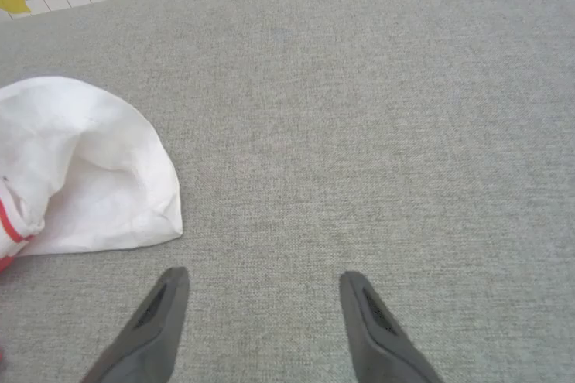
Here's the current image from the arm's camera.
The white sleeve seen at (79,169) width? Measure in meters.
Around 0.063 meters across.
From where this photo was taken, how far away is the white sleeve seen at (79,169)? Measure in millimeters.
168 millimeters from the camera.
